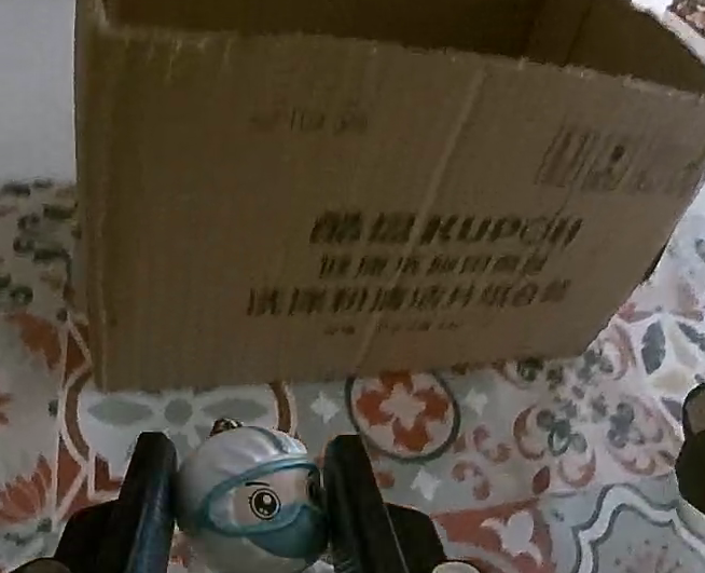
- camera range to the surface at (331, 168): 18.3 cm
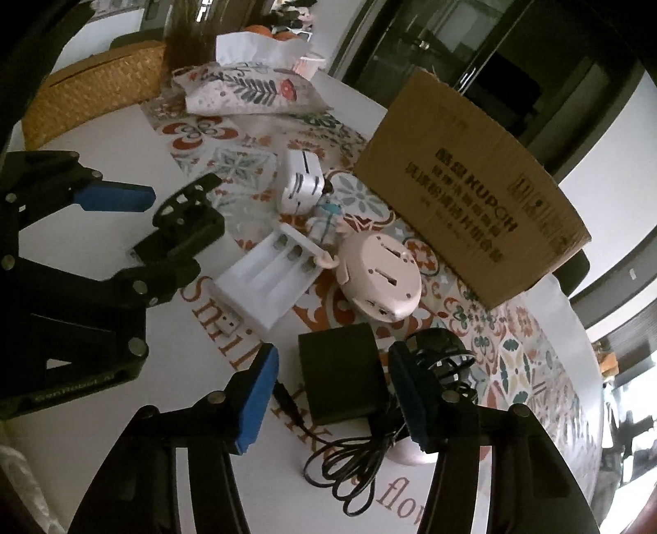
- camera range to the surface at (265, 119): 28.9 cm
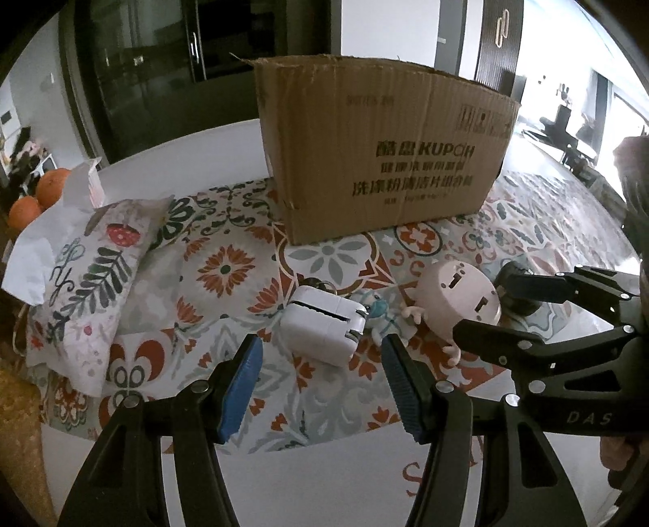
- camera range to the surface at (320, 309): 13.3 cm
